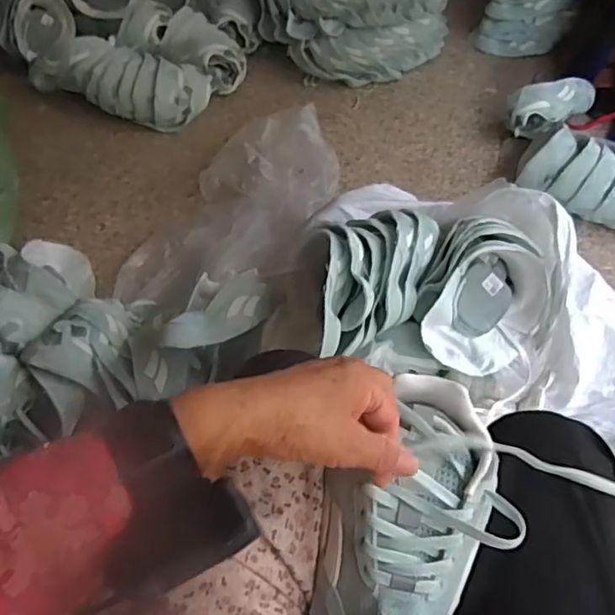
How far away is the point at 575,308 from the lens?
825 mm

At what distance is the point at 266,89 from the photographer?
1.50m

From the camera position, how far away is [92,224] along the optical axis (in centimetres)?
122.5

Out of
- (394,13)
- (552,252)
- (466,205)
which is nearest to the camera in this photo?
(552,252)

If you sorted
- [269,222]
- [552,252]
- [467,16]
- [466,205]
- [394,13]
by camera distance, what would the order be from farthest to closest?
[467,16]
[394,13]
[269,222]
[466,205]
[552,252]

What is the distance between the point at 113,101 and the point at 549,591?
1330 mm

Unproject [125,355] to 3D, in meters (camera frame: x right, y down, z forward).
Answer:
(-0.273, 0.068, 0.900)

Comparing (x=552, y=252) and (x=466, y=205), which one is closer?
(x=552, y=252)

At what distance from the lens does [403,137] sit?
1.38 metres

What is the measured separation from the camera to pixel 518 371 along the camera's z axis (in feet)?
2.74

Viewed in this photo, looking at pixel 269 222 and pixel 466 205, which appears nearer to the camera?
pixel 466 205

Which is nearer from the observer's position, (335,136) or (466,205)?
(466,205)

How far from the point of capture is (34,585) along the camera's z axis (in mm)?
293

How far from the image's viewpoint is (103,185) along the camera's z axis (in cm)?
129.4

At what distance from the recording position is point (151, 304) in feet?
3.40

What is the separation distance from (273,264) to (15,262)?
43.1 cm

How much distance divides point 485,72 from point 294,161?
71.0 centimetres

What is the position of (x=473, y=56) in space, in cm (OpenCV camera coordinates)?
(47.7, -72.1, 158.8)

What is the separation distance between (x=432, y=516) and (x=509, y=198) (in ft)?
2.04

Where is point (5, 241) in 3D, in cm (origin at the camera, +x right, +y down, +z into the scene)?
(-56.4, -12.8, 110.2)

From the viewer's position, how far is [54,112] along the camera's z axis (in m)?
1.47

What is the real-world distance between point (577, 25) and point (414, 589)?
5.619 ft

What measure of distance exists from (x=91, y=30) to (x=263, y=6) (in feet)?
1.83
